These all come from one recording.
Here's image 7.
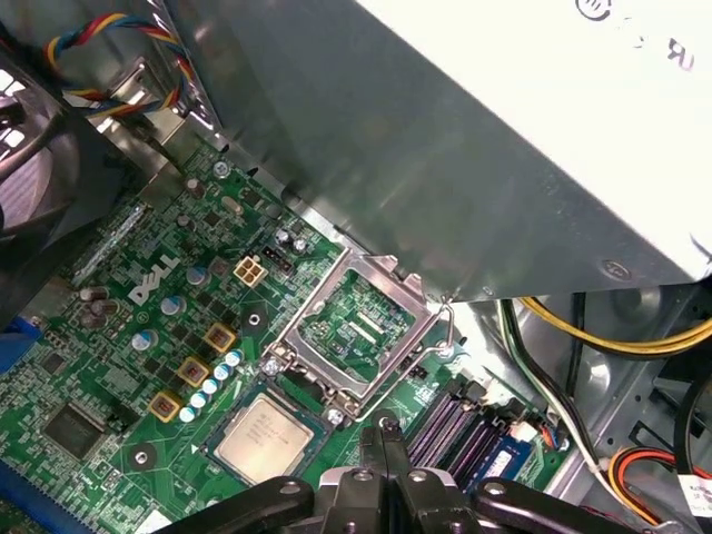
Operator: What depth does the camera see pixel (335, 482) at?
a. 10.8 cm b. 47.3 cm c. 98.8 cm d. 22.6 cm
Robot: a
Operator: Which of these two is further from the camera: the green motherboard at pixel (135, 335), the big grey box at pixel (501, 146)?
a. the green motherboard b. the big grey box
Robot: a
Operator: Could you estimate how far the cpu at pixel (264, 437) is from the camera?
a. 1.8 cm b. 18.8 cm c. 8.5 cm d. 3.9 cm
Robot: b
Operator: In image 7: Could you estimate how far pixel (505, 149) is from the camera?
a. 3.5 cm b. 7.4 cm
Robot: b
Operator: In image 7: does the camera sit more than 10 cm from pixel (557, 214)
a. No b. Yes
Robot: a
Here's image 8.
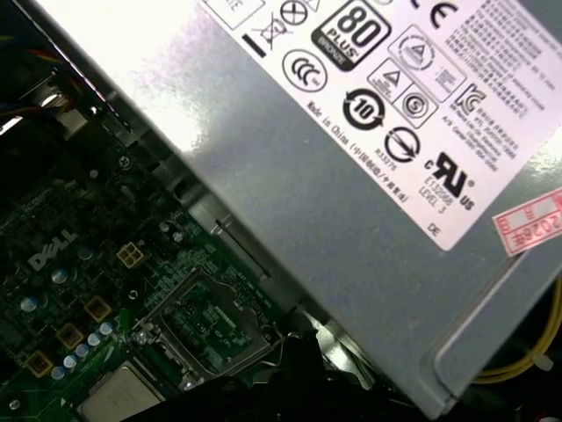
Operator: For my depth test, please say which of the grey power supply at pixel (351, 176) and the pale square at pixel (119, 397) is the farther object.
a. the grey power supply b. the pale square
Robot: b
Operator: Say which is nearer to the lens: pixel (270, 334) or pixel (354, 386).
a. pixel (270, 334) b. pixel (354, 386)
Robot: b
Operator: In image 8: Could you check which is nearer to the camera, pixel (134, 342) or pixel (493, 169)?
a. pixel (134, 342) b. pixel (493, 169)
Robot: b
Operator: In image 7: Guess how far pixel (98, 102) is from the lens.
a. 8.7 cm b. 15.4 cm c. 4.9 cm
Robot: b
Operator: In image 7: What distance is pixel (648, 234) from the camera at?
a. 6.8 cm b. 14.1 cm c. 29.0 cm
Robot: a
